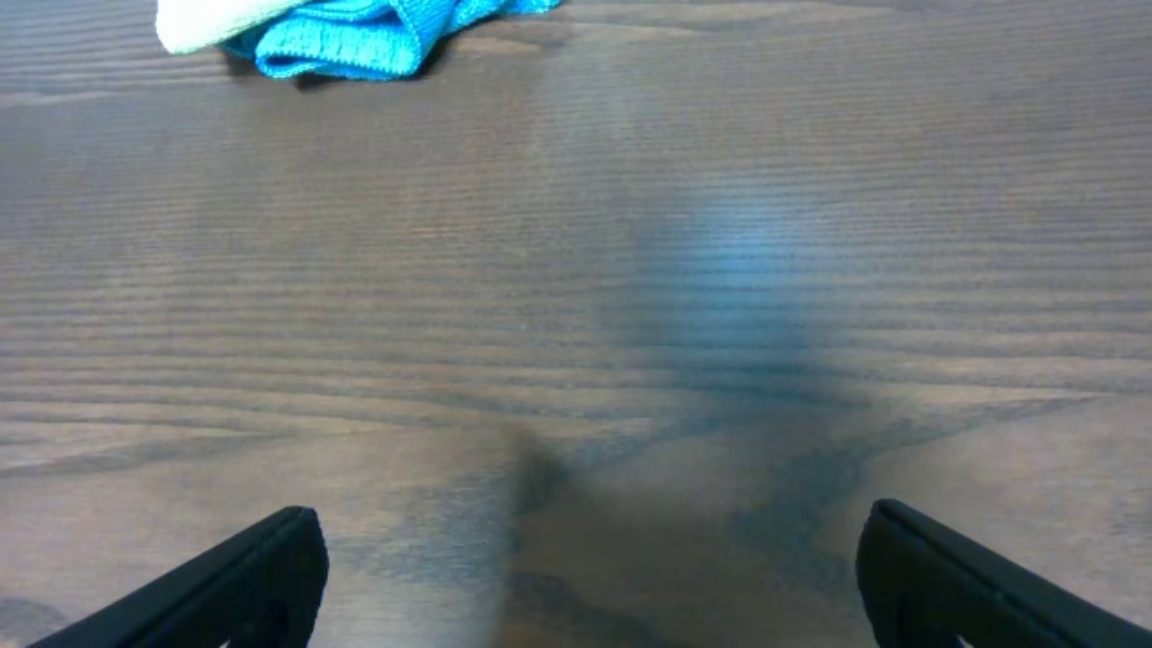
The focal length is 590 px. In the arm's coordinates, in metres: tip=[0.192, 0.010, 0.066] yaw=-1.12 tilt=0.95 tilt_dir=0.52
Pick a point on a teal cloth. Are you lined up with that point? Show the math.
Teal cloth: at (362, 38)
Spot straight below the gripper: (604, 577)
Offset right in the image ≈ -0.102 m
Offset up in the image ≈ 0.216 m
Image right, in the arm's axes = (cos(yaw), sin(yaw)) = (cos(-1.12), sin(-1.12)) = (0.436, -0.900)
Image up, in the arm's axes = (-sin(yaw), cos(yaw)) = (0.900, 0.436)
Move = offset right * image right + offset up * image up = -0.102 * (0.436, -0.900) + 0.216 * (0.900, 0.436) = (0.150, 0.186) m
Target = tip + move = (0.192, 0.010) + (0.150, 0.186) = (0.342, 0.196) m
Length of the move = sqrt(0.150^2 + 0.186^2) = 0.239 m
Lined up (within 0.02 m)? 0.239 >= 0.02, so no
